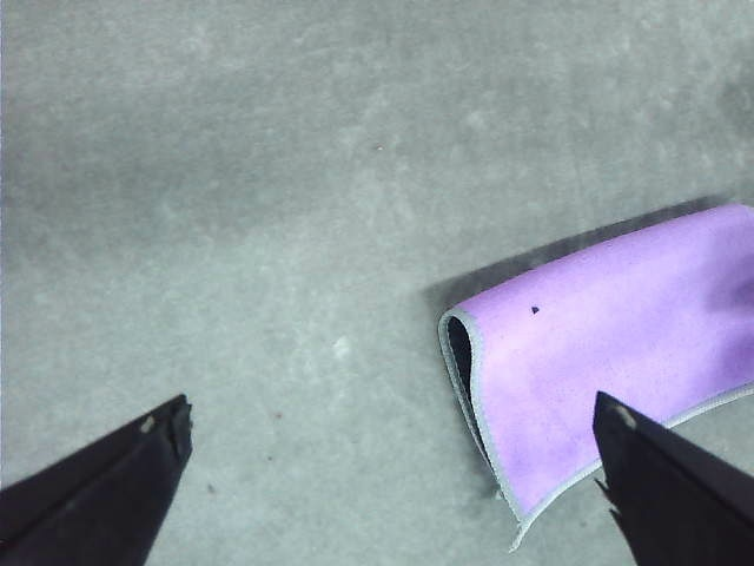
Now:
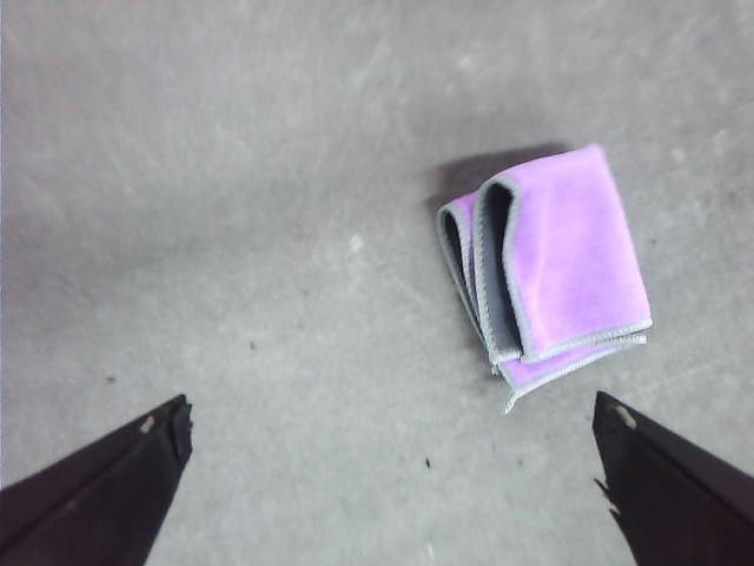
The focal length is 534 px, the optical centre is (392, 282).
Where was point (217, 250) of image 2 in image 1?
[166, 371]
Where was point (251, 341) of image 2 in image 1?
[209, 483]
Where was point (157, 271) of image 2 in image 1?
[85, 405]
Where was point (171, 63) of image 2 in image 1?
[100, 118]
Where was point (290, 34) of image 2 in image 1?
[263, 79]
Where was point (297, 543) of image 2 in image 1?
out of view
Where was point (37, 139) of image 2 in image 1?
out of view
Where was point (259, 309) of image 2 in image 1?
[221, 442]
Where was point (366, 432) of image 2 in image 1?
out of view
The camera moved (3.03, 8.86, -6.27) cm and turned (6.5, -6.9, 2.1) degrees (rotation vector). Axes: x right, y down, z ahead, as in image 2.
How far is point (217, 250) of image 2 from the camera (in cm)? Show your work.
Match in image 1: (166, 371)
Lens distortion: small
Corrected for the turn = (166, 371) rotated by (-6.5, 6.9, -2.1) degrees = (238, 437)
Disparity in y = 437 - 250 = 187 px
Pixels from centre = 437 - 282 = 155 px
Depth = (focal length × move down - pixels from centre × move ahead) / disparity = (534 × 8.86 - 155 × (-6.27)) / 187 = (4731.24 - (-971.85)) / 187 = 5703.09 / 187 = 30.5 cm
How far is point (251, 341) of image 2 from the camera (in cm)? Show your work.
Match in image 1: (209, 483)
Lens distortion: small
Corrected for the turn = (209, 483) rotated by (-6.5, 6.9, -2.1) degrees = (280, 553)
Disparity in y = 553 - 341 = 212 px
Pixels from centre = 553 - 282 = 271 px
Depth = (focal length × move down - pixels from centre × move ahead) / disparity = (534 × 8.86 - 271 × (-6.27)) / 212 = (4731.24 - (-1699.17)) / 212 = 6430.41 / 212 = 30.3 cm
